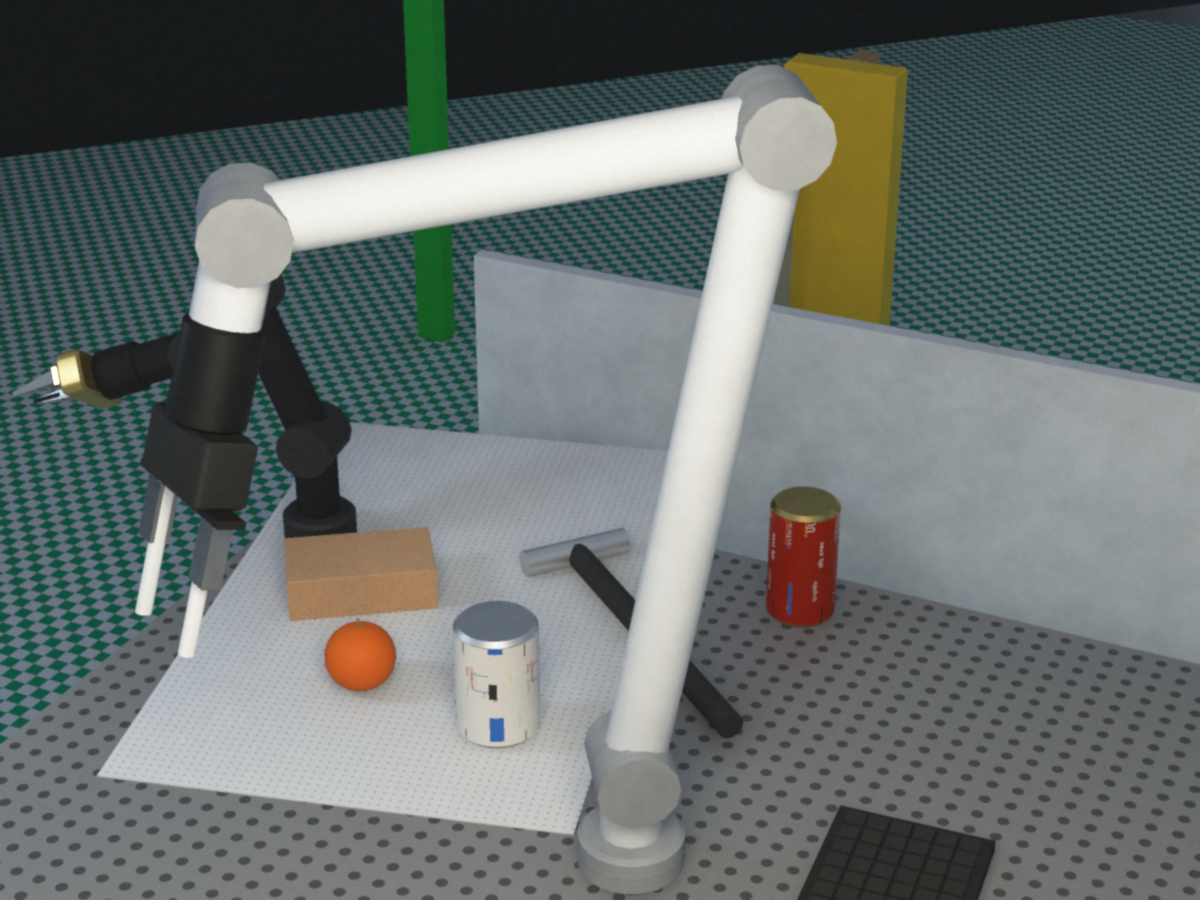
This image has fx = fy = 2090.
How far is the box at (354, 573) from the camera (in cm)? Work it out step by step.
True size ≈ 14.2 cm
Edge pixels: (286, 579), (435, 567)
Apparent size = sqrt((435 - 286)^2 + (579 - 567)^2) = 149 px
Depth = focal length * true size / apparent size = 2090 * 14.2 / 149 = 199.2 cm
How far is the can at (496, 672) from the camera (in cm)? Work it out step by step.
True size ≈ 12.6 cm
Edge pixels: (495, 601), (498, 747)
Apparent size = sqrt((498 - 495)^2 + (747 - 601)^2) = 146 px
Depth = focal length * true size / apparent size = 2090 * 12.6 / 146 = 180.4 cm
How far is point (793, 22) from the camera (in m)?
5.679
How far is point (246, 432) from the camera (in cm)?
374.3
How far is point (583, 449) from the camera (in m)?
2.315
